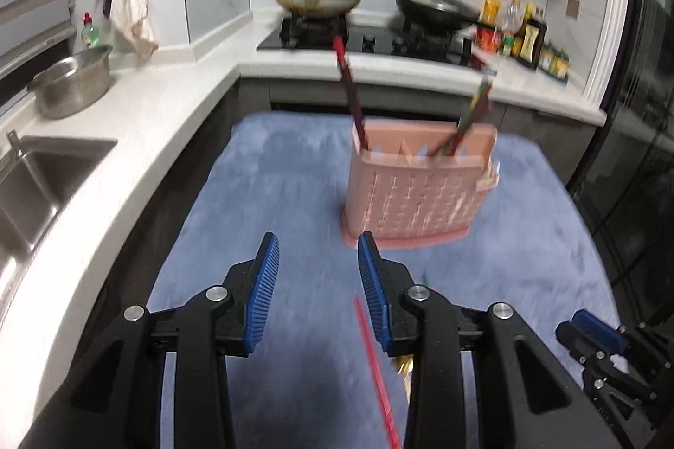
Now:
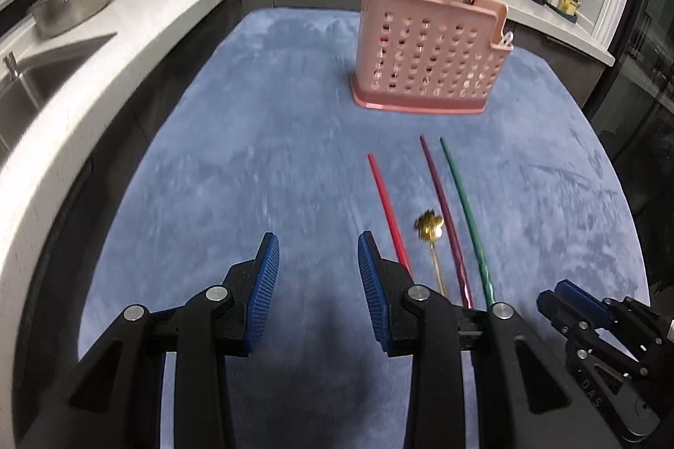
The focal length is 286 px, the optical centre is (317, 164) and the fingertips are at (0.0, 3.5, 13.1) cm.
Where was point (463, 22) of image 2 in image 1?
[447, 175]
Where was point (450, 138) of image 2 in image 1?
[432, 270]
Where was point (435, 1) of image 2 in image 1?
[420, 165]
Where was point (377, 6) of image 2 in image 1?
[366, 169]
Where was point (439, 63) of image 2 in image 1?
[423, 208]
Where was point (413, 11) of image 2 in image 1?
[399, 172]
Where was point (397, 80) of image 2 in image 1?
[385, 222]
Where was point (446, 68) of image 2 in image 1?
[432, 209]
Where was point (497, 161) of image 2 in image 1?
[476, 286]
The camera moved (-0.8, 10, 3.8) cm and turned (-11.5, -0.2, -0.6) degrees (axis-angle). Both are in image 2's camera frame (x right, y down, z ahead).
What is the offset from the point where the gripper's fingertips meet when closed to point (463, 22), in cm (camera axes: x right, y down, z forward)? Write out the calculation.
Match in image 1: (447, 175)
Lens distortion: too large to triangulate
Depth by eye: about 23.5 cm
Right of the camera: about 14.7 cm
Down from the camera: about -14.3 cm
From the fingertips = (right, down, depth) - fingertips = (14.7, -14.3, 23.5) - (0.0, 3.5, 13.1) = (14.7, -17.8, 10.4) cm
Between the fingers? no
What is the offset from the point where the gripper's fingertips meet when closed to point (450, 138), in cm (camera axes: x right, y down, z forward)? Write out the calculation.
Match in image 1: (432, 270)
Lens distortion: too large to triangulate
Depth by eye: about 30.8 cm
Right of the camera: about 15.5 cm
Down from the camera: about -3.0 cm
From the fingertips = (right, down, depth) - fingertips = (15.5, -3.0, 30.8) - (0.0, 3.5, 13.1) = (15.5, -6.5, 17.7) cm
Between the fingers? no
